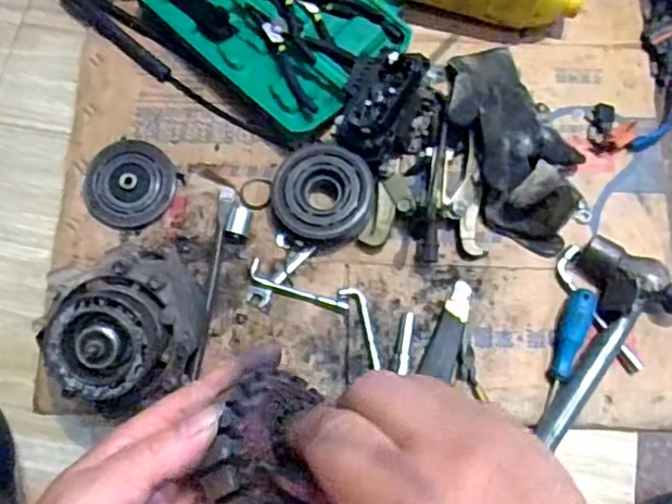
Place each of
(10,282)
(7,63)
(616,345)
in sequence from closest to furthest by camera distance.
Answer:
1. (616,345)
2. (10,282)
3. (7,63)

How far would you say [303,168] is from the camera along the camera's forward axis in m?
0.739

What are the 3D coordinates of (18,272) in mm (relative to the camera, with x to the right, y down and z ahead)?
(-363, 23, 760)

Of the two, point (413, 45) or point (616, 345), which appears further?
point (413, 45)

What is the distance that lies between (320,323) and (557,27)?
47.2 cm

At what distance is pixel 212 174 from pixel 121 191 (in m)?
0.106

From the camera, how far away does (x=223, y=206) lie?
760 mm

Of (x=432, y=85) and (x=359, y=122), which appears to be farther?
(x=432, y=85)

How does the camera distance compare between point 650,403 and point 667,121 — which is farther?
point 667,121

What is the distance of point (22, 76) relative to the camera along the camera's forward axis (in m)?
0.844

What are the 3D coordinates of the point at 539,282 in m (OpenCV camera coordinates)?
(0.224, 0.034, 0.735)

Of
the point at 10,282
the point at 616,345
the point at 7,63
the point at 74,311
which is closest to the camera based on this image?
the point at 74,311

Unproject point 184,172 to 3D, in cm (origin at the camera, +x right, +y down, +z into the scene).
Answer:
(-17.9, -9.4, 78.2)

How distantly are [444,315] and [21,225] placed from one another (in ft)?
1.645

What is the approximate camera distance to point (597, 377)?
26.63 inches

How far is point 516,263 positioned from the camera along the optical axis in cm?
74.1

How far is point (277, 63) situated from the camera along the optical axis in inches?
31.39

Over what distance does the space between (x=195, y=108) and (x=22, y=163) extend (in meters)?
0.219

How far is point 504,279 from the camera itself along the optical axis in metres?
0.737

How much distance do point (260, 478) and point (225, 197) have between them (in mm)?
537

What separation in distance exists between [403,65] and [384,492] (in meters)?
0.604

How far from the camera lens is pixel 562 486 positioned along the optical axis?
0.717 feet

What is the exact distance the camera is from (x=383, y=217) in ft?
2.441
